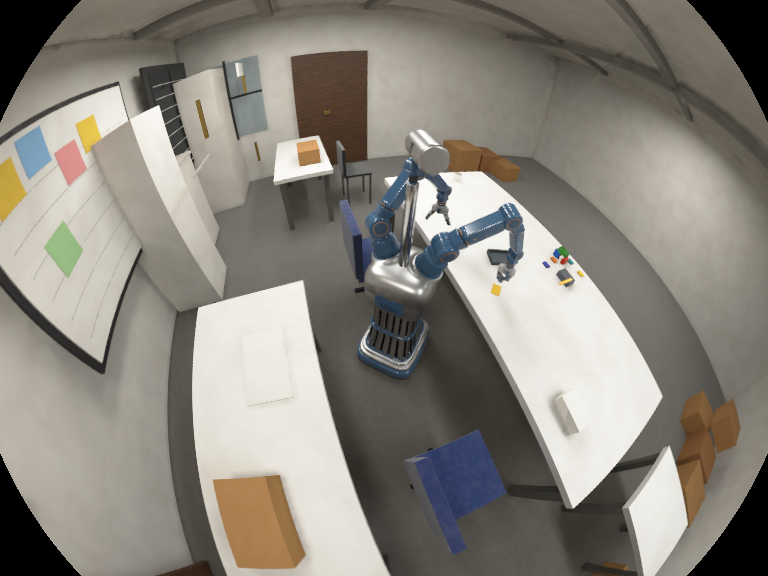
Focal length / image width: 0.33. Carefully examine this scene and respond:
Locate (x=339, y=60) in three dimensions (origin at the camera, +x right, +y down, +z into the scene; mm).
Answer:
(-687, -3513, 2726)

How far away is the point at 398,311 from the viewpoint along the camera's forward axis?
130.7 centimetres

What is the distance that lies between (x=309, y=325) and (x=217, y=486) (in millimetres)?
932

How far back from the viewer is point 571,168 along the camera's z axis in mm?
4333

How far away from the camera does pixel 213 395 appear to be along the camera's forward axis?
39.48 inches

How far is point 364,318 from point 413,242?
114.7 centimetres

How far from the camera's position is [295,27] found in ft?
6.910

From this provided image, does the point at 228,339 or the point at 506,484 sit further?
the point at 506,484

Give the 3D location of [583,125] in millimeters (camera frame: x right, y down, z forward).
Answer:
(4440, -3616, 3508)

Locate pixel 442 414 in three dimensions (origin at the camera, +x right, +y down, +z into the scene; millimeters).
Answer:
(439, 948, 1692)

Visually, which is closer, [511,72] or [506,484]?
[506,484]

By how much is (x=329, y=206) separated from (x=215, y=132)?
2.001 m

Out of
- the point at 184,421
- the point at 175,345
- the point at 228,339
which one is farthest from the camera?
the point at 175,345

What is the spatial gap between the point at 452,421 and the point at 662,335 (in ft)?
11.952

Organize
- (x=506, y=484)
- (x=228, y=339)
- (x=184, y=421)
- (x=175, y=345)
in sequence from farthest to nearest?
1. (x=175, y=345)
2. (x=184, y=421)
3. (x=506, y=484)
4. (x=228, y=339)

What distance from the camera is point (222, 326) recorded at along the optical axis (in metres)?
1.258

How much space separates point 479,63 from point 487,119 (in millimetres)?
1318

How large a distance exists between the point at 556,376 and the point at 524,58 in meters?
6.066

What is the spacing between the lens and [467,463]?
1080 millimetres

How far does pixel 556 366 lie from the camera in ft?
3.747

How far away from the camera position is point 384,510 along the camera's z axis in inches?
48.63

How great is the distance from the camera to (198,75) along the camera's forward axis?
1684mm

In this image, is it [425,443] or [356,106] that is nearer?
[425,443]
